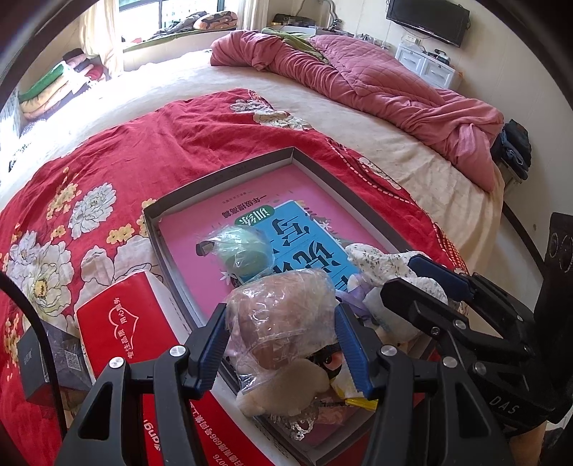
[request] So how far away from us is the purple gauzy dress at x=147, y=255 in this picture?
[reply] can't see any purple gauzy dress
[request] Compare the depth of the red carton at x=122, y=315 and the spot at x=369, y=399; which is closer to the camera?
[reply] the spot at x=369, y=399
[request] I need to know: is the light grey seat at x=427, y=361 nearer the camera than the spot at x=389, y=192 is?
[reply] not found
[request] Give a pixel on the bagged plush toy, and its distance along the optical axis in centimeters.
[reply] x=287, y=315, 10.5 centimetres
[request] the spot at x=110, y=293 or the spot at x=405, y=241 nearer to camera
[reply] the spot at x=110, y=293
